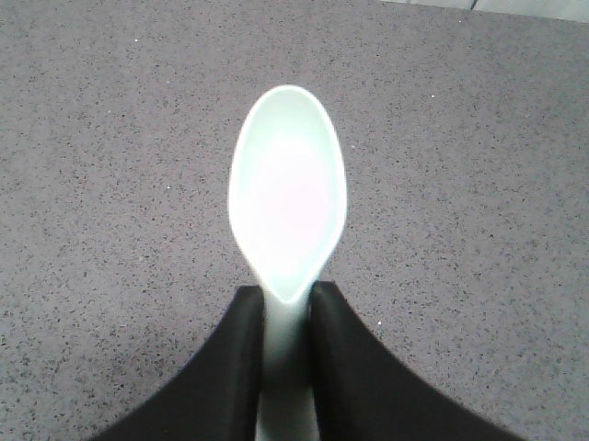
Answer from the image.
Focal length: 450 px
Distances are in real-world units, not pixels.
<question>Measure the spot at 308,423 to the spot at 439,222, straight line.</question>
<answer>It's about 14.3 in.</answer>
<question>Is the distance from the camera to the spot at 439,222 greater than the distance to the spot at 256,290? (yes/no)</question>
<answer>yes</answer>
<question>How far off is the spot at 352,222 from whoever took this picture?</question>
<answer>Roughly 17.2 in from the viewpoint.</answer>
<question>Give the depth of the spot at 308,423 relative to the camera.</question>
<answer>4.8 in or so.</answer>
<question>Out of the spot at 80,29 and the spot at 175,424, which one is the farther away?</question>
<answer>That's the spot at 80,29.</answer>
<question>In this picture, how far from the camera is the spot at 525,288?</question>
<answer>16.7 in.</answer>
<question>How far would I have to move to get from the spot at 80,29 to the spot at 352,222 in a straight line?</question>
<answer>Just about 15.0 in.</answer>
